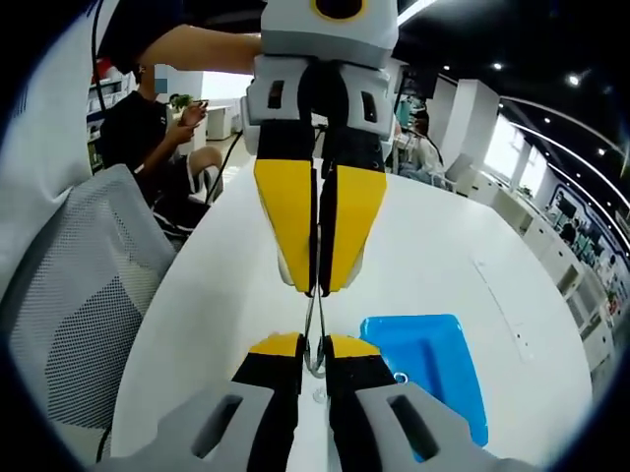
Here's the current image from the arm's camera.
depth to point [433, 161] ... 189.5 centimetres
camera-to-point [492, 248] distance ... 45.2 centimetres
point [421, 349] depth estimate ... 20.5 centimetres
